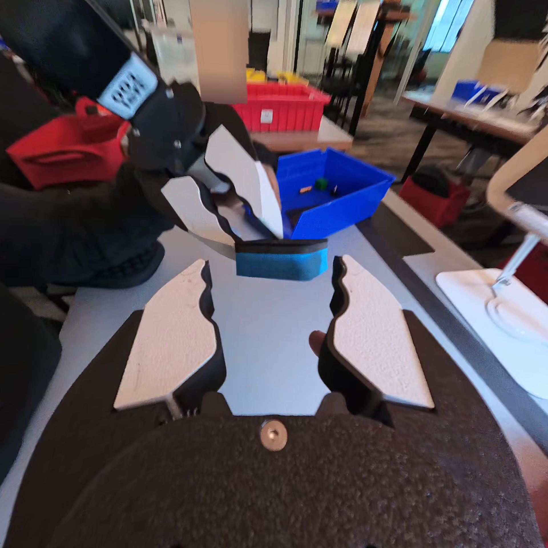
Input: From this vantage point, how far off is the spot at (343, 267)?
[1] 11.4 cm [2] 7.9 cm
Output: [1] 11.4 cm
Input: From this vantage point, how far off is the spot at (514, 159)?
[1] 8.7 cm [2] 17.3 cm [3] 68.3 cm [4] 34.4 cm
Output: [4] 34.4 cm
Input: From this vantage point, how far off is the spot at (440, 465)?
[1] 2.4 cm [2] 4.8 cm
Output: [2] 4.8 cm
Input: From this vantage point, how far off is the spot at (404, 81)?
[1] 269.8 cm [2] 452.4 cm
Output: [2] 452.4 cm
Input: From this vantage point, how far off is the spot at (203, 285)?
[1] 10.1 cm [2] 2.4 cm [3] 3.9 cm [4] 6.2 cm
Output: [1] 10.1 cm
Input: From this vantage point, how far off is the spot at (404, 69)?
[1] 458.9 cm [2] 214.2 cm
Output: [1] 458.9 cm
